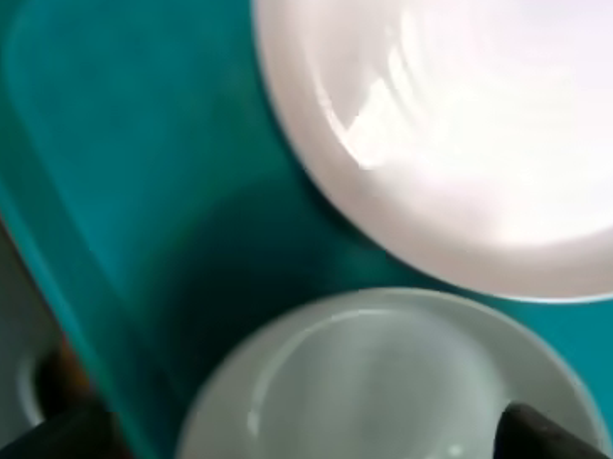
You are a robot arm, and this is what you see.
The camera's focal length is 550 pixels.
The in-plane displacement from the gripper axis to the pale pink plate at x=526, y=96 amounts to 7.4 cm to the right and 3.2 cm up.
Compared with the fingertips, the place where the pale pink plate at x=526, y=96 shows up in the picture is higher.
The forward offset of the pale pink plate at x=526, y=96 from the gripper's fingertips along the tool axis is 11.4 cm.
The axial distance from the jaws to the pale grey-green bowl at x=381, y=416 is 7.7 cm.
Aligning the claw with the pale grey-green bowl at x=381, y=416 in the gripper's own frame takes 2.7 cm to the right and 7.4 cm down.
